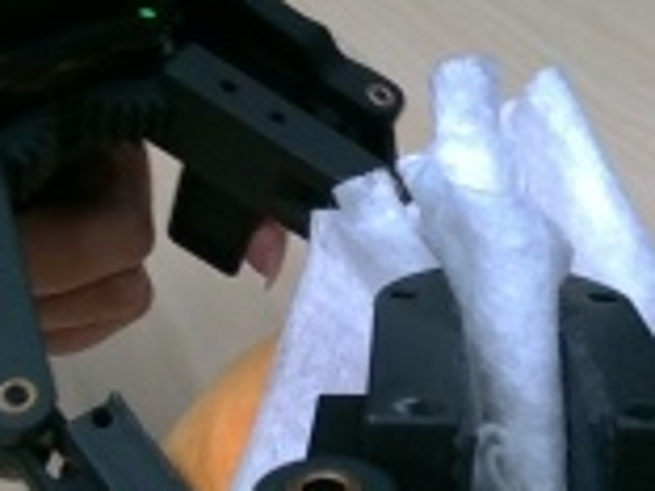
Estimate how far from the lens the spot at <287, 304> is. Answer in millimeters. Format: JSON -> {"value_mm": 322}
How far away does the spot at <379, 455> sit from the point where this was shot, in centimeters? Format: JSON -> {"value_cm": 7.2}
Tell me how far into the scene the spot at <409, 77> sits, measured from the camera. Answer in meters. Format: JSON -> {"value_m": 0.435}
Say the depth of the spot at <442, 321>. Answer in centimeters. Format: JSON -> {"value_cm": 9.0}
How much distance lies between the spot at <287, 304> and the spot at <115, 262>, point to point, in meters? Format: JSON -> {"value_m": 0.129}
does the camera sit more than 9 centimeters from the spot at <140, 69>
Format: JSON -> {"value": true}
